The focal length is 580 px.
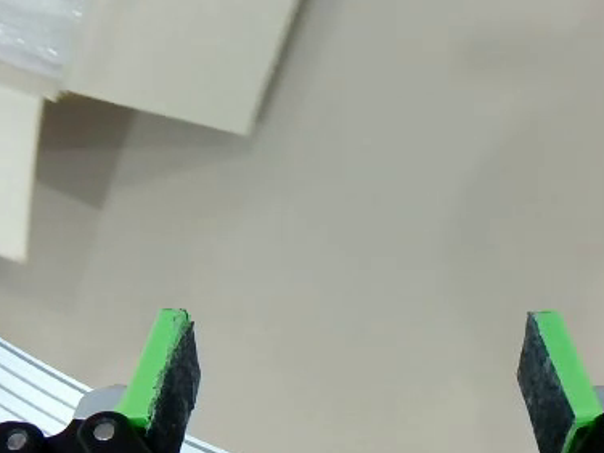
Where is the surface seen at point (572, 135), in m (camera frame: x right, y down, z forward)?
(0.192, -0.063, 0.380)

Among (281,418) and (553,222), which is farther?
(281,418)

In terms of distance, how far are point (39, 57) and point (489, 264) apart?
0.36 metres

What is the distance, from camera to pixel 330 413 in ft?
1.48

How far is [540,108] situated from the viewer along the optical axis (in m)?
0.38

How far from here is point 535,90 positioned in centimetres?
37.8

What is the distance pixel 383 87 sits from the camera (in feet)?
1.28

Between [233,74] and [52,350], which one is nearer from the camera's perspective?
[233,74]

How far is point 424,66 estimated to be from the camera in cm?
38.5

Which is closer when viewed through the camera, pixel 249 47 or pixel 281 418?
pixel 249 47

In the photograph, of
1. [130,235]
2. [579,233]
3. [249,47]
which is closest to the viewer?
[249,47]

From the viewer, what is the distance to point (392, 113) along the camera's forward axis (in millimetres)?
394

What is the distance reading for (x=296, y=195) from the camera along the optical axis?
41.5cm

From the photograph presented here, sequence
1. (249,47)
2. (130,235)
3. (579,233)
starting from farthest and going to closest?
(130,235)
(579,233)
(249,47)

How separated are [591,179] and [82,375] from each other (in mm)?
443

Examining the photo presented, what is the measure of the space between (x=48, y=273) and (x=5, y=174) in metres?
0.15

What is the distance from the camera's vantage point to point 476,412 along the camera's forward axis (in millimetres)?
434

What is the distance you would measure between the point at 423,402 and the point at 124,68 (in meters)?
0.32

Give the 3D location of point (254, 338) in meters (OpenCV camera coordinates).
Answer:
(-0.037, 0.086, 0.443)

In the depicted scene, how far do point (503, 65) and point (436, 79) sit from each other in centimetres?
4.9

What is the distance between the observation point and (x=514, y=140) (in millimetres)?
387

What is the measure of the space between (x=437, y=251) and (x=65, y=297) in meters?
0.30

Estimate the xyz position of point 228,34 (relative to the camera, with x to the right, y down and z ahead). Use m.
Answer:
(-0.046, -0.115, 0.338)
